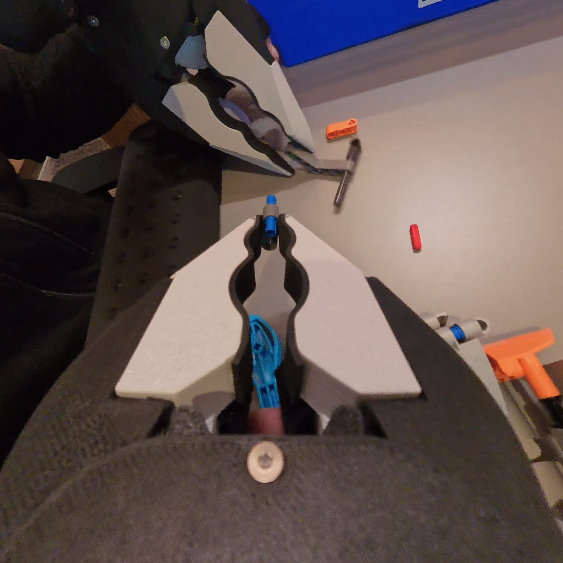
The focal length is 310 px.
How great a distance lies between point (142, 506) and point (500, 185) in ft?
0.727

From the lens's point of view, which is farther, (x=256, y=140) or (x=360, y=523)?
(x=256, y=140)

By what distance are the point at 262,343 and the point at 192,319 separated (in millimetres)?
112

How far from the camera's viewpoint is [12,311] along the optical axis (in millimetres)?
214

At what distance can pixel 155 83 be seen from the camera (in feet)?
0.606

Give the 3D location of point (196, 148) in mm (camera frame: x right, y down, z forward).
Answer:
(-73, -114, 249)

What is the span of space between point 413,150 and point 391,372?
18.8 cm

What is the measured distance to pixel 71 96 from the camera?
298 millimetres

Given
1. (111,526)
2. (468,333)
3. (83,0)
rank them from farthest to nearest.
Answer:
(83,0) > (468,333) > (111,526)

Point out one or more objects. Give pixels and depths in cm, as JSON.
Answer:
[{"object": "blue pin", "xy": [270, 223], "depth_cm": 14.0}, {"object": "desk", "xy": [499, 198], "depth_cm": 18.2}]

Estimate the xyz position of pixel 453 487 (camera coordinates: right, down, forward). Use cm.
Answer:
(2.6, 3.0, 5.2)

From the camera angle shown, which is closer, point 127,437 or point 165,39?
point 127,437

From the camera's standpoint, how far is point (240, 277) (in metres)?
0.097

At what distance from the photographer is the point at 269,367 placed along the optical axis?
0.183 metres

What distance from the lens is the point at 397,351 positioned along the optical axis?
7.6 centimetres

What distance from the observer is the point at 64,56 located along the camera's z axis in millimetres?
268

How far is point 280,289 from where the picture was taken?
0.205 meters

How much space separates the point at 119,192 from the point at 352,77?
0.734ft
